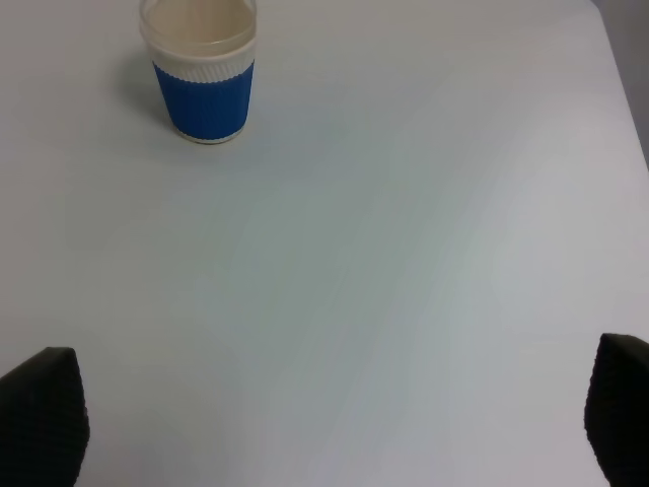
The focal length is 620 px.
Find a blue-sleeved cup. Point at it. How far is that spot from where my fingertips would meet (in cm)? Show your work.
Where the fingertips would meet: at (339, 398), depth: about 12.0 cm
Blue-sleeved cup: at (200, 72), depth: about 32.2 cm
Ahead = object depth - fingertip depth = 32.2 - 12.0 = 20.2 cm
Right of the fingertips: about -6.8 cm
Down from the fingertips: about -11.9 cm
Total distance = sqrt(ahead^2 + right^2 + down^2) = sqrt(20.2^2 + (-6.8)^2 + (-11.9)^2) = 24.4 cm
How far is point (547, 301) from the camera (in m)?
0.334
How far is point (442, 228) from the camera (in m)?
0.357
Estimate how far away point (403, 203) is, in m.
0.365
